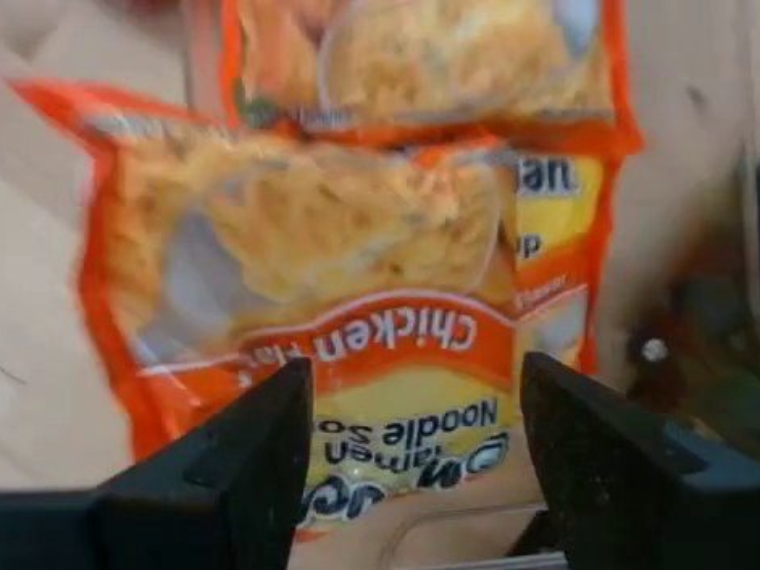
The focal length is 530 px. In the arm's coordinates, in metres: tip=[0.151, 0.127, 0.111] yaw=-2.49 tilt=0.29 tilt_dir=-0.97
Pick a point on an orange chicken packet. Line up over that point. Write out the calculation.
Orange chicken packet: at (334, 291)
Spot straight below the gripper: (404, 350)
Error right in the picture: about -0.019 m
Error up in the picture: about 0.017 m
Picture right, in the arm's axes = (cos(yaw), sin(yaw)) = (cos(-2.49), sin(-2.49)) = (-0.795, -0.606)
Picture up, in the arm's axes = (-sin(yaw), cos(yaw)) = (0.606, -0.795)
Move = error right * picture right + error up * picture up = -0.019 * (-0.795, -0.606) + 0.017 * (0.606, -0.795) = (0.025, -0.002) m
Target = tip + move = (0.151, 0.127) + (0.025, -0.002) = (0.176, 0.125) m
Distance to move = sqrt(0.025^2 + (-0.002)^2) = 0.025 m
Lined up before moving (within 0.02 m)? 0.025 >= 0.02, so no
